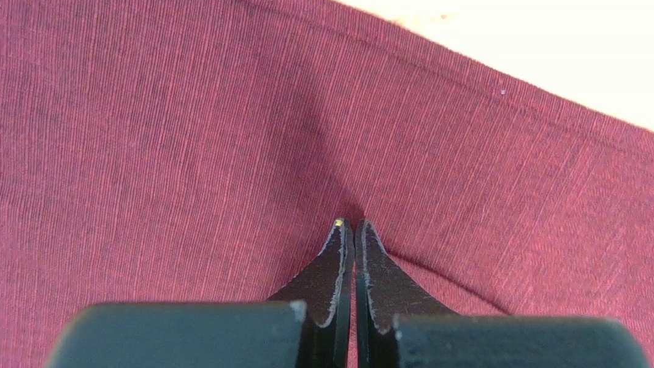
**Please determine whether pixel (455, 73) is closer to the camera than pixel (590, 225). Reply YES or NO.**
YES

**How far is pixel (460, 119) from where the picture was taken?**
about 5.4 inches

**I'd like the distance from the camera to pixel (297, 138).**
about 5.5 inches

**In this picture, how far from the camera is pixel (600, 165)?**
about 5.6 inches

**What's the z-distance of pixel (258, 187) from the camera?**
about 5.7 inches

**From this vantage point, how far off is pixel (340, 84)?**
about 5.2 inches

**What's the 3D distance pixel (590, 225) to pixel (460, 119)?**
about 2.9 inches

